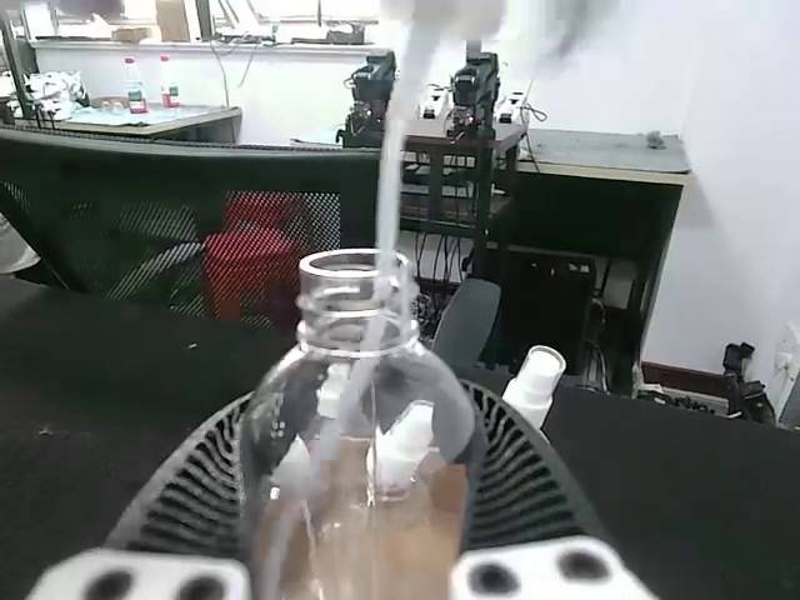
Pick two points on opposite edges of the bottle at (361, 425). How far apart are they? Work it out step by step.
Physical size ≈ 4.6 cm
Edge pixels: (241, 425), (481, 425)
Size in pixels = 481 - 241 = 240 px
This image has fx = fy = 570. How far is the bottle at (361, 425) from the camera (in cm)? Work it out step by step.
Depth = focal length · physical size / size in pixels = 570 · 4.6 / 240 = 10.9 cm
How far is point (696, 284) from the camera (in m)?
1.82
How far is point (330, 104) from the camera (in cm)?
229.5
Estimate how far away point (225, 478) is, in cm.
9.9
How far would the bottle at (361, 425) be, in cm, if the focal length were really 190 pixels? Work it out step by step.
Depth = focal length · physical size / size in pixels = 190 · 4.6 / 240 = 3.6 cm
